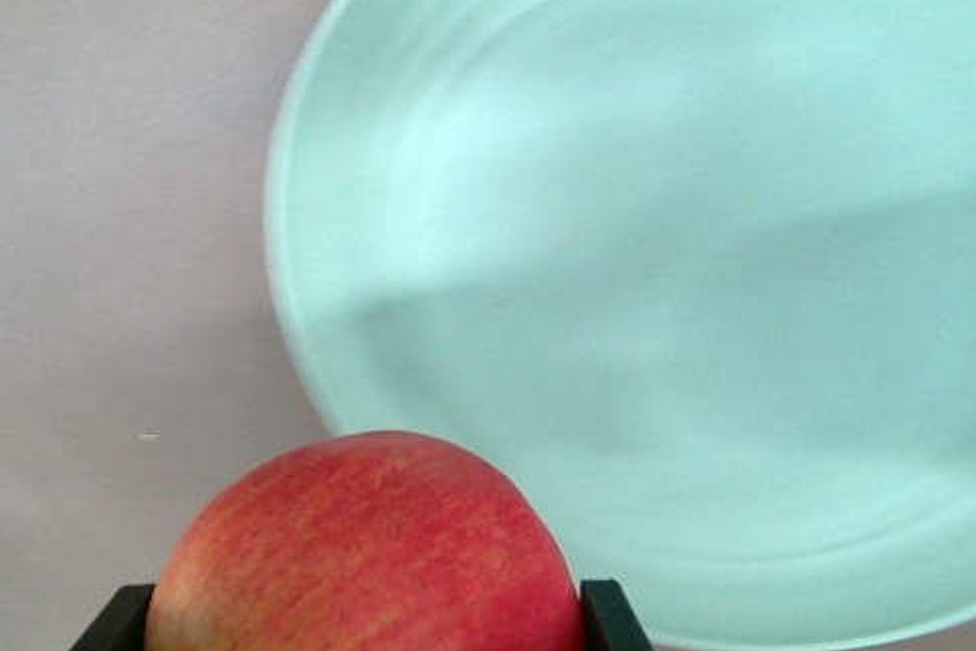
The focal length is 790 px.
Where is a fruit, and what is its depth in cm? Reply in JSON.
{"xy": [366, 631], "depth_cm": 11.1}
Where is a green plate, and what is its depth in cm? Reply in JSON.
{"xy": [667, 191], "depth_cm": 20.6}
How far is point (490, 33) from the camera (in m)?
0.20
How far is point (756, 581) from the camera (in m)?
0.24
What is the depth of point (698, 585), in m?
0.25
